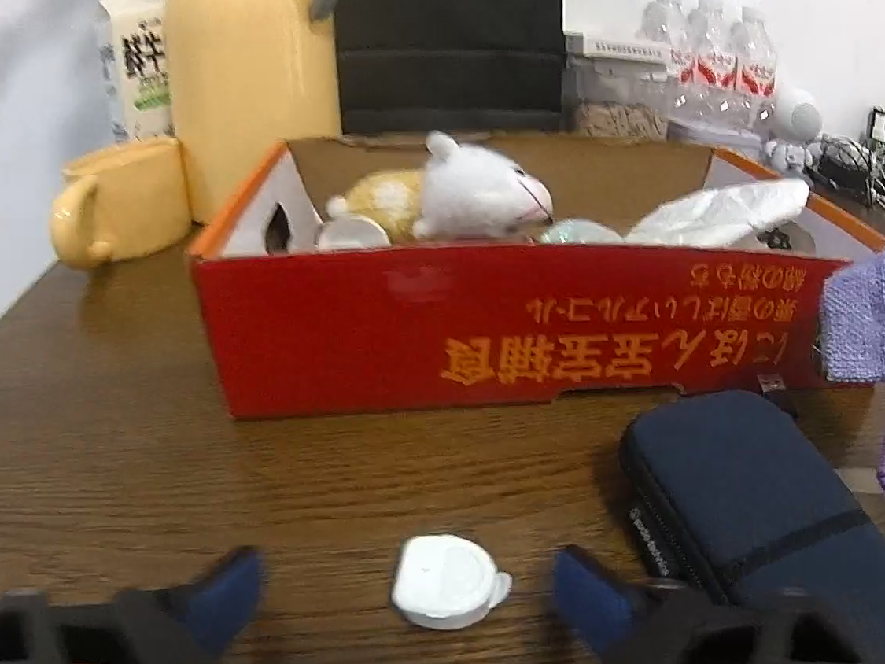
How far does the yellow mug at (123, 212) sit from the navy zip case at (768, 522)? (in millimeters)
426

I'm curious how wide the small white case at (447, 581) is. (in millimeters)
31

In terms of depth, which comes first from the camera: the small white case at (447, 581) or the white plush toy?
small white case

Tell which is farther away: the navy zip case at (768, 522) or the yellow jug.
yellow jug

